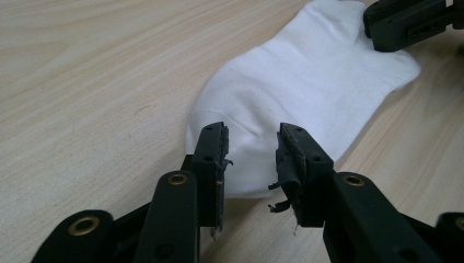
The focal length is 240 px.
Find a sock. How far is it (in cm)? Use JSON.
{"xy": [313, 80], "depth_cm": 15.1}
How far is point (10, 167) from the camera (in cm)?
9.9
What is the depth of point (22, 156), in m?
0.101
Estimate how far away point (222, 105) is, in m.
0.110
